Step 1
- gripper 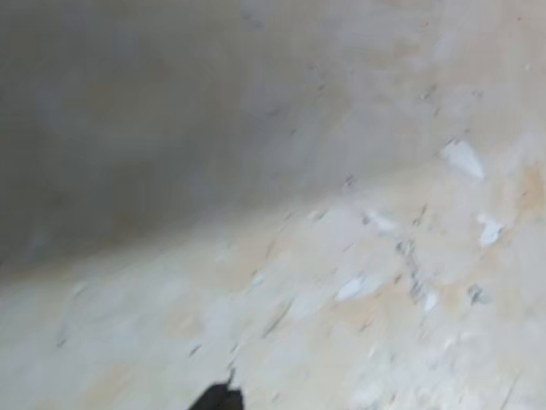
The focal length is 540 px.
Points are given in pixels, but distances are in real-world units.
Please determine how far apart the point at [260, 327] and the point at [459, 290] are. 7.3 cm
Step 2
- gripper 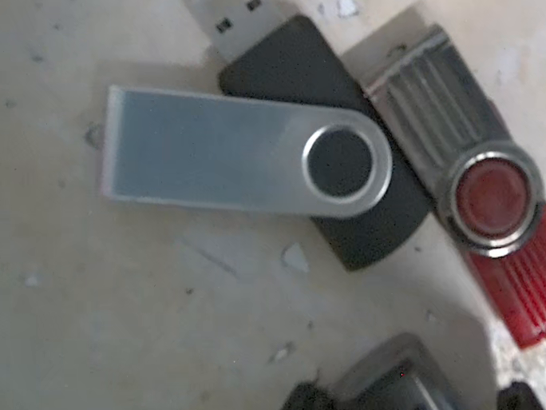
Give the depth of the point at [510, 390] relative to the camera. 8.9 cm
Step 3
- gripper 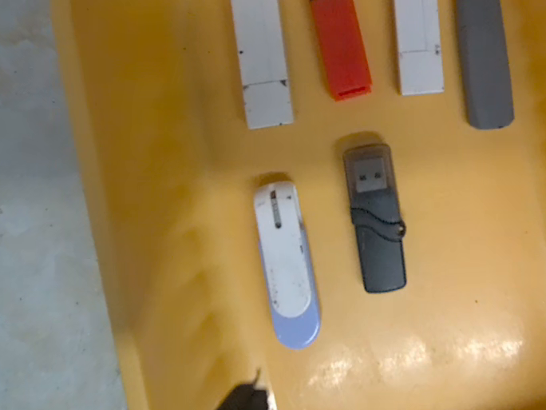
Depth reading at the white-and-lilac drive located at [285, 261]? 21.9 cm
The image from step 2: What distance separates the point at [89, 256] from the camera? 9.5 cm
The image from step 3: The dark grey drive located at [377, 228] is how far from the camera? 21.3 cm
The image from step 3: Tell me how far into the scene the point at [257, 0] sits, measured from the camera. 20.7 cm
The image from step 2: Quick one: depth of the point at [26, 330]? 9.9 cm
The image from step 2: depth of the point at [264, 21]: 8.6 cm
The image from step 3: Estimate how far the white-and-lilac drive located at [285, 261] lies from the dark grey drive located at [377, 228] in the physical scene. 3.7 cm
